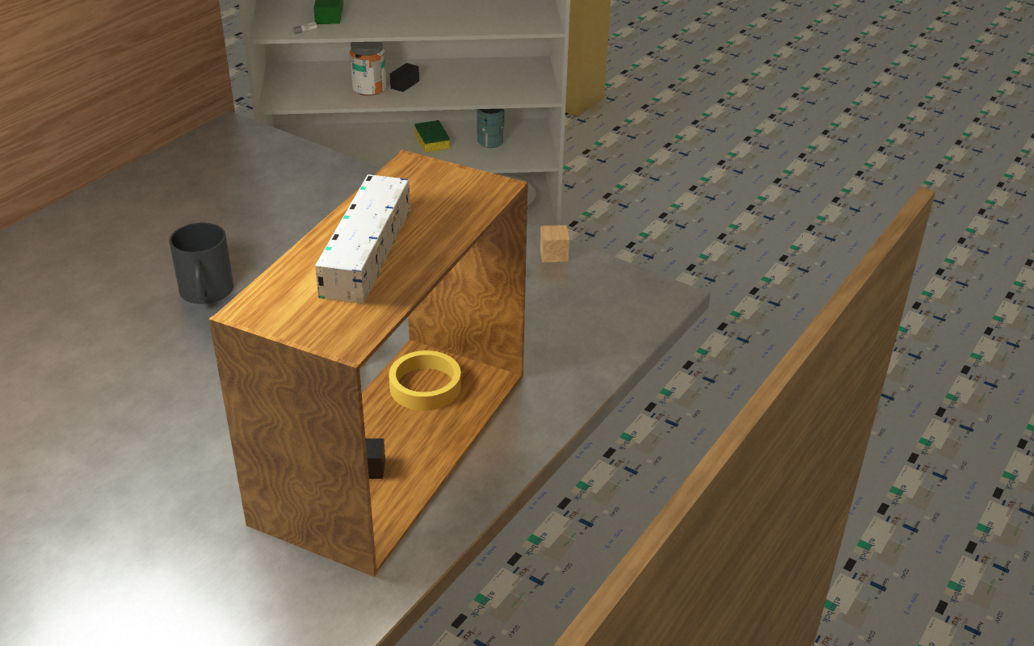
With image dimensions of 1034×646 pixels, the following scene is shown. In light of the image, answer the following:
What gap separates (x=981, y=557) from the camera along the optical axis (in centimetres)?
221.2

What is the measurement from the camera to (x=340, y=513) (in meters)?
1.275

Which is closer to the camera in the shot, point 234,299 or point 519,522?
point 234,299

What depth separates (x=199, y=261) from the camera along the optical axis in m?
1.659

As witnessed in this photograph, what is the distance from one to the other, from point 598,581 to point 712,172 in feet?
5.005

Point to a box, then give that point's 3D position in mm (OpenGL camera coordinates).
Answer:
(363, 240), at (-160, 86, -1230)

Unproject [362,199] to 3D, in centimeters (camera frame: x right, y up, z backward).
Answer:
(-16.9, 13.4, -129.3)

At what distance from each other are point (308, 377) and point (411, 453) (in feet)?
1.052

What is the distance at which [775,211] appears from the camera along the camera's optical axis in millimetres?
3166

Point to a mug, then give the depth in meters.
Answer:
[201, 267], 1.671 meters

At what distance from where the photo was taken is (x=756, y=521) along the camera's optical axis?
4.225 feet

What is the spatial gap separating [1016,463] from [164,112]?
1790 mm

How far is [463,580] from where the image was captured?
7.054 feet

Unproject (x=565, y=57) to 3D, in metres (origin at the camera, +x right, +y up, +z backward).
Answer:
(0.102, 0.563, -2.510)

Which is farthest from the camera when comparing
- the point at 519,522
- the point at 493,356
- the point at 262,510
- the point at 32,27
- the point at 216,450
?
the point at 519,522

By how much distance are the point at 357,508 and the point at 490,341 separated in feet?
1.266

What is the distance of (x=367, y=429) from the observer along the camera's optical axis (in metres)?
1.496

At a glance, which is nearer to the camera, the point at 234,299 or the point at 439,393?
the point at 234,299

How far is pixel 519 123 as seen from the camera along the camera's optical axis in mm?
2841
